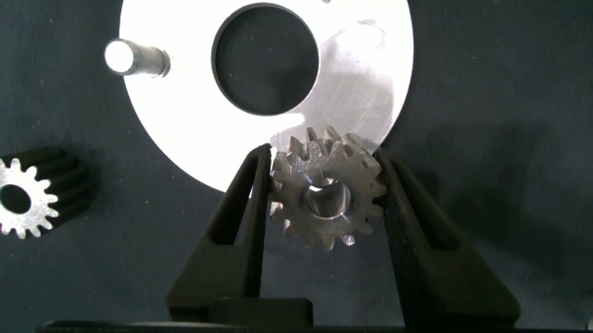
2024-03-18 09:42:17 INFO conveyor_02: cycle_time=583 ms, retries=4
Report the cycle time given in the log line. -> 583 ms
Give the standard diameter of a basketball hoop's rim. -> 18 inches (about 46 cm)
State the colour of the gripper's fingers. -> The gripper's fingers are black.
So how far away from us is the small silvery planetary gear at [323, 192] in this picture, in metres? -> 0.116 metres.
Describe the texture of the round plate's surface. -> Smooth and shiny
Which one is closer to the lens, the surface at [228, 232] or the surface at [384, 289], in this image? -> The surface at [228, 232].
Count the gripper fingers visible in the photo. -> There are two gripper fingers.
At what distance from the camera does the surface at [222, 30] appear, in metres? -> 0.139 metres.
